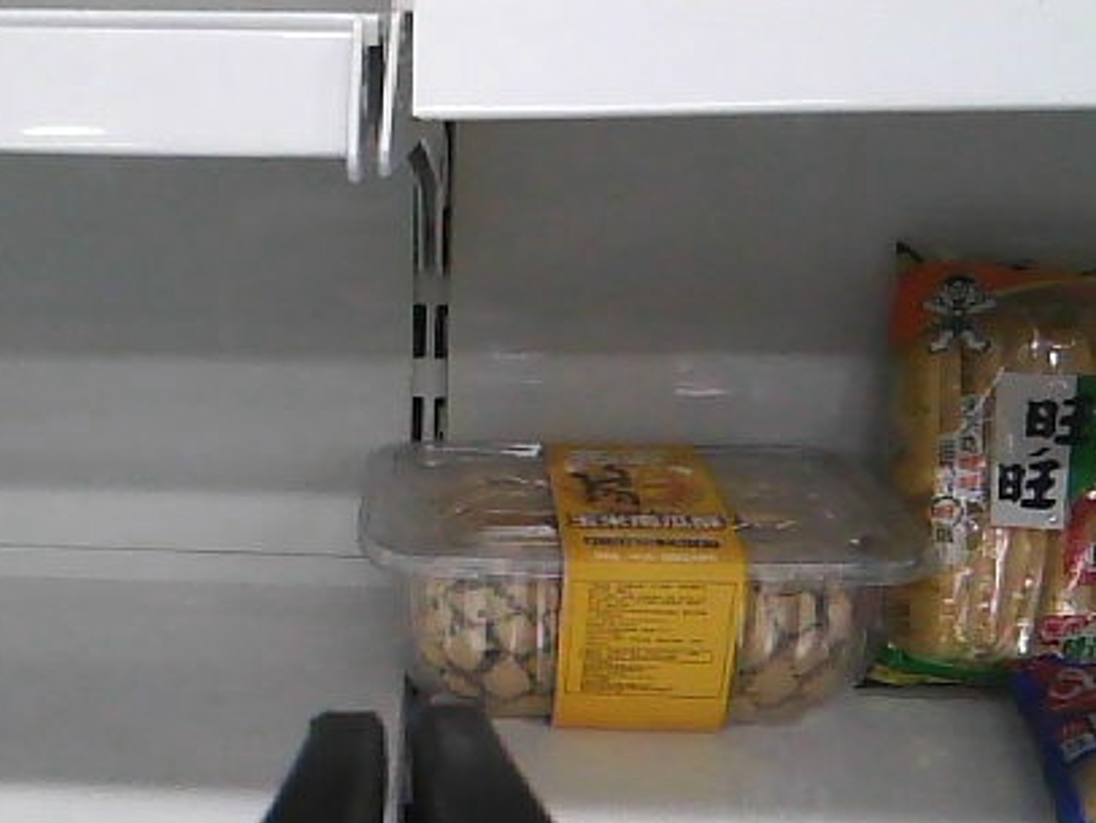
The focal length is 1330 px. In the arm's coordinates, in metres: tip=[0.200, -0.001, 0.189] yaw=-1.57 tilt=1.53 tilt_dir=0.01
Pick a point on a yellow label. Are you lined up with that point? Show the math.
Yellow label: at (635, 578)
Spot straight below the gripper: below the picture
Offset right in the picture: about 0.098 m
Offset up in the picture: about 0.372 m
Picture right, in the arm's axes = (cos(yaw), sin(yaw)) = (cos(-1.57), sin(-1.57)) = (0.001, -1.000)
Picture up, in the arm's axes = (-sin(yaw), cos(yaw)) = (1.000, 0.001)
Move = offset right * picture right + offset up * picture up = 0.098 * (0.001, -1.000) + 0.372 * (1.000, 0.001) = (0.372, -0.098) m
Goal = tip + move = (0.200, -0.001) + (0.372, -0.098) = (0.572, -0.099) m
Length of the move = sqrt(0.372^2 + (-0.098)^2) = 0.385 m
Lined up (within 0.02 m)? 0.385 >= 0.02, so no
